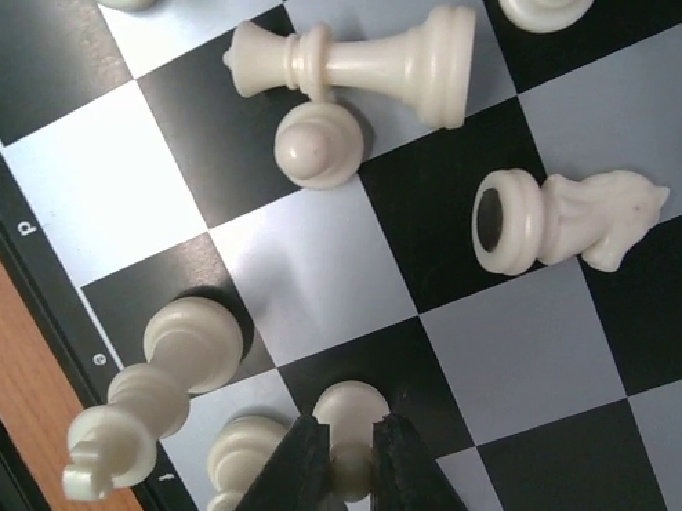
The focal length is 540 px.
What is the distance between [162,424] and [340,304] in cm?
4.1

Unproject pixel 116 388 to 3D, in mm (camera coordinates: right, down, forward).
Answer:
(-36, 21, 86)

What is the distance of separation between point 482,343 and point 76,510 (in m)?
0.122

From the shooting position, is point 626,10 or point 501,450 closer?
point 626,10

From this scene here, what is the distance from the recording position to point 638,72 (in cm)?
9.2

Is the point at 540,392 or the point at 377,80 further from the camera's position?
the point at 540,392

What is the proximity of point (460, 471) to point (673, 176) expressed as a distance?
0.235ft

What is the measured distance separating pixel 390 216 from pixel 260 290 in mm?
30

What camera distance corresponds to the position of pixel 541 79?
0.308 ft

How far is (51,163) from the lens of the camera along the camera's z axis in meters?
0.108

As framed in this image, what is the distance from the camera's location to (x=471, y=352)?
0.353 ft

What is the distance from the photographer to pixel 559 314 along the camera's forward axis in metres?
0.104

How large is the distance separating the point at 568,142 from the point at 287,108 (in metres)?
0.051

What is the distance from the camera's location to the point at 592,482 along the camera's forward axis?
112 mm

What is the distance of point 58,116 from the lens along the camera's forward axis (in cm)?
10.5

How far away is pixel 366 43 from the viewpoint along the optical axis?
0.086 metres

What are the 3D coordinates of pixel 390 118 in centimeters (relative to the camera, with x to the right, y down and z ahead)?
(0.9, -2.5, 9.8)

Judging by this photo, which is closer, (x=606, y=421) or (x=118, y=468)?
(x=118, y=468)

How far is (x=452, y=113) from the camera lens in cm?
8.2

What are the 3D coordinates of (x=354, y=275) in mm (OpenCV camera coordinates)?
(3, 4, 106)

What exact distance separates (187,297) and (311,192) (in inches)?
1.31
